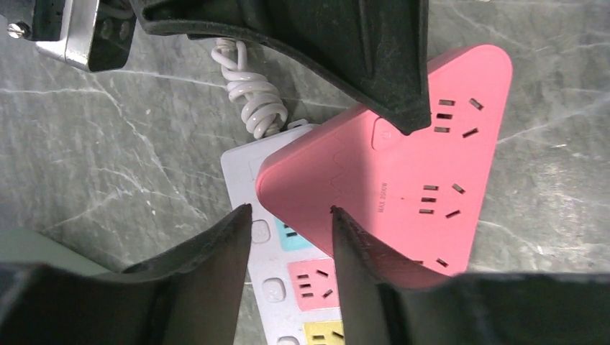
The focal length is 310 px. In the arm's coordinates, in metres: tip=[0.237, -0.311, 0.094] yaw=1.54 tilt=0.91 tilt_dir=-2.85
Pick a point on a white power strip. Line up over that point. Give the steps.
White power strip: pixel (293, 287)
Spot straight below the gripper: (301, 207)
Gap right in the picture ≈ -0.022 m
Gap up in the picture ≈ -0.062 m
Picture right, in the arm's axes = (cos(yaw), sin(yaw)) = (cos(1.54), sin(1.54)) = (0.031, 1.000)
Picture up, in the arm's axes = (-sin(yaw), cos(yaw)) = (-1.000, 0.031)
Move = gap right * picture right + gap up * picture up = -0.022 * (0.031, 1.000) + (-0.062) * (-1.000, 0.031) = (0.061, -0.024) m
New position = tip + move = (0.237, -0.311) + (0.061, -0.024) = (0.298, -0.335) m
Distance to move = sqrt(0.061^2 + (-0.024)^2) = 0.066 m
Lined up to begin with (within 0.02 m)? 0.066 >= 0.02, so no
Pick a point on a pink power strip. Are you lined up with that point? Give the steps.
Pink power strip: pixel (405, 181)
Spot straight below the gripper: (301, 207)
Gap right in the picture ≈ 0.051 m
Gap up in the picture ≈ 0.015 m
Picture right, in the arm's axes = (cos(yaw), sin(yaw)) = (cos(1.54), sin(1.54)) = (0.031, 1.000)
Picture up, in the arm's axes = (-sin(yaw), cos(yaw)) = (-1.000, 0.031)
Move = gap right * picture right + gap up * picture up = 0.051 * (0.031, 1.000) + 0.015 * (-1.000, 0.031) = (-0.013, 0.051) m
New position = tip + move = (0.237, -0.311) + (-0.013, 0.051) = (0.224, -0.260) m
Distance to move = sqrt((-0.013)^2 + 0.051^2) = 0.053 m
Lined up (within 0.02 m)? 0.053 >= 0.02, so no
